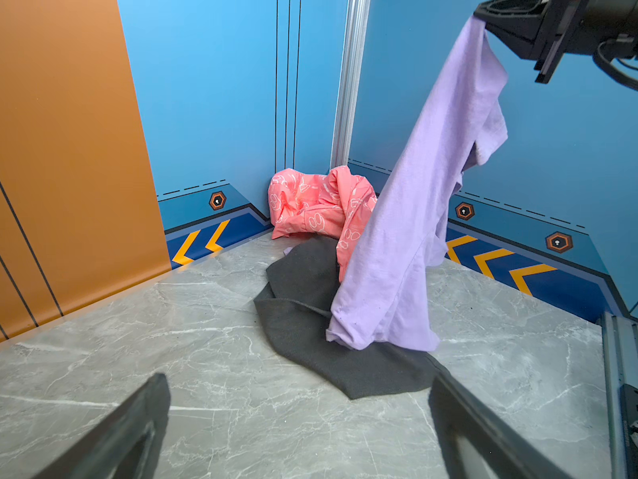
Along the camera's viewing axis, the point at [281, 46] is 62.0 centimetres out.
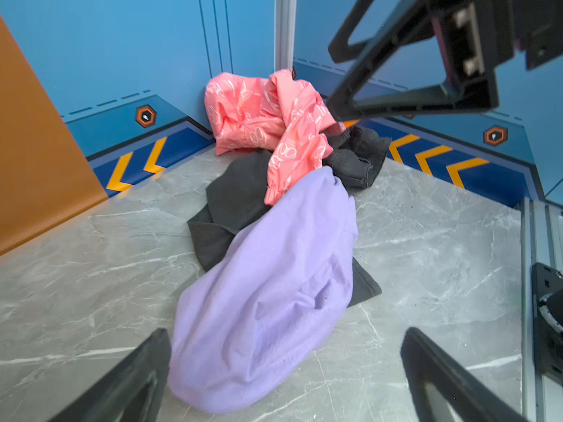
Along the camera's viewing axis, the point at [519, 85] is 46.8 centimetres out.
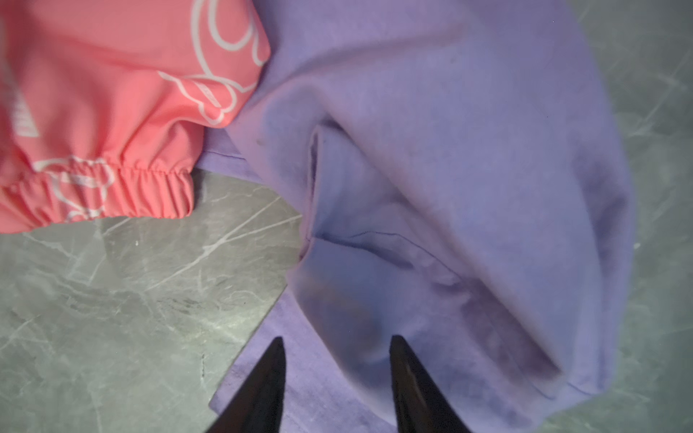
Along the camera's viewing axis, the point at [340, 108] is 8.5 centimetres out.
